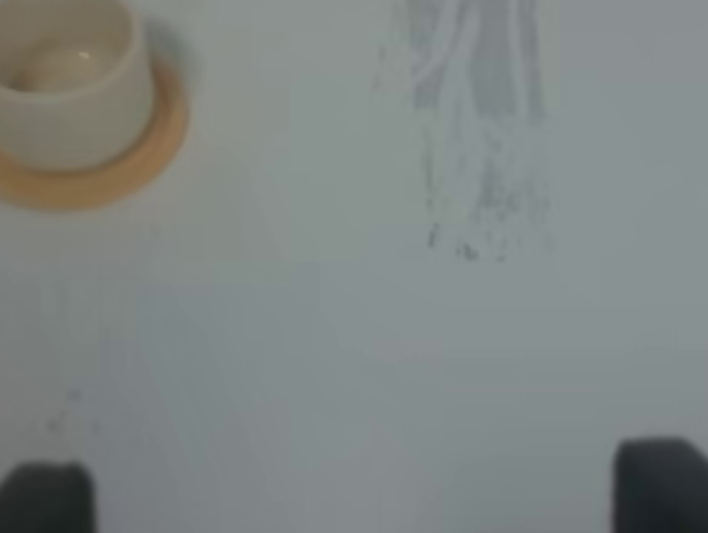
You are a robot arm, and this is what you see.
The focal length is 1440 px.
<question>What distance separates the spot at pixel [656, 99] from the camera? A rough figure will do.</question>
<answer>0.48 metres.</answer>
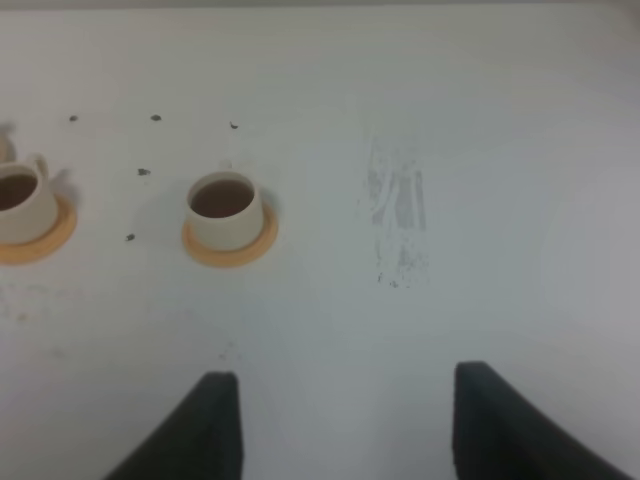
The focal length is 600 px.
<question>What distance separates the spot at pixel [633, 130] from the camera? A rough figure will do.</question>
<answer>0.55 metres.</answer>
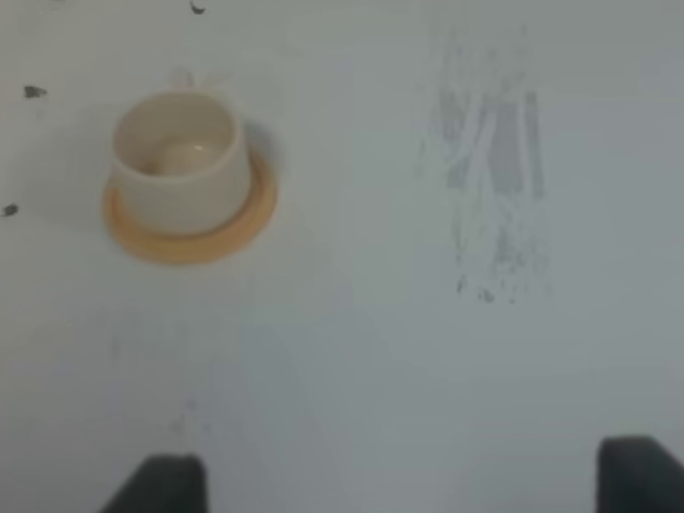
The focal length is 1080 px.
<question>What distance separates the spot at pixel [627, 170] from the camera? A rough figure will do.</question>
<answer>0.48 metres.</answer>
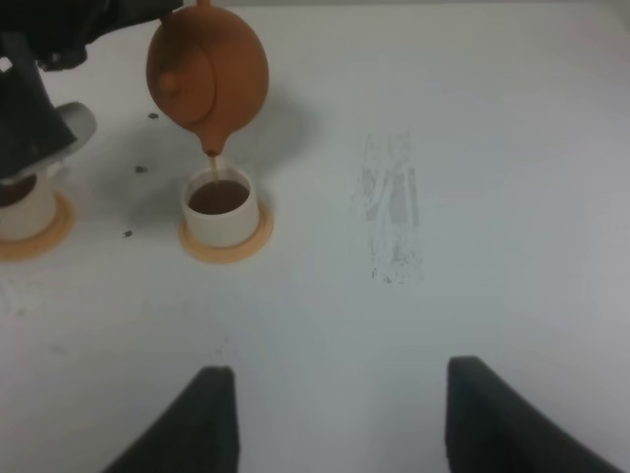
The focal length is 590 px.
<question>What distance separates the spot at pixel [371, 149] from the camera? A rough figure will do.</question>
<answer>0.53 metres.</answer>
